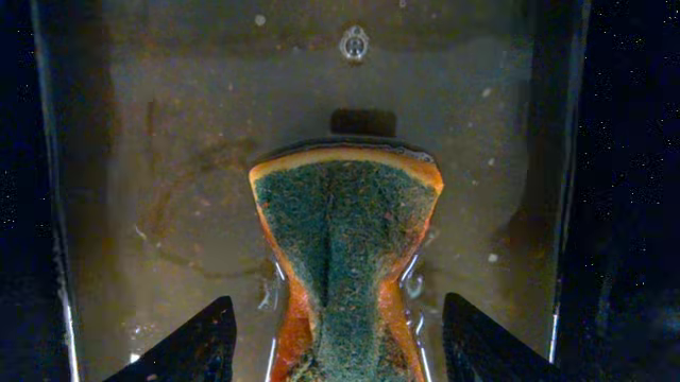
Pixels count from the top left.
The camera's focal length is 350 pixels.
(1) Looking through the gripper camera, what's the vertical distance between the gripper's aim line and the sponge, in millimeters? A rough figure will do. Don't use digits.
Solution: up by twenty-nine millimetres
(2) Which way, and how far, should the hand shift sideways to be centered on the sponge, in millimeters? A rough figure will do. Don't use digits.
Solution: right by two millimetres
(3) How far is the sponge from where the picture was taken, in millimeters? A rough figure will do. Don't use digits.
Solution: ninety-five millimetres
